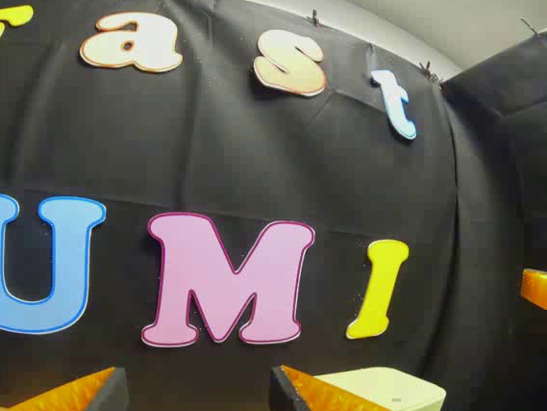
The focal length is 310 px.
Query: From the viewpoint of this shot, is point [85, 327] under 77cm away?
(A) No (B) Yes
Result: (B) Yes
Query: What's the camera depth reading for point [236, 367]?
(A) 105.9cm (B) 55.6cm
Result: (B) 55.6cm
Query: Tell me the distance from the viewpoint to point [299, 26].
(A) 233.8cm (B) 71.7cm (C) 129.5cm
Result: (B) 71.7cm
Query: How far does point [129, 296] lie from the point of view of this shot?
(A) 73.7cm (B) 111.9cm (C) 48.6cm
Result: (C) 48.6cm
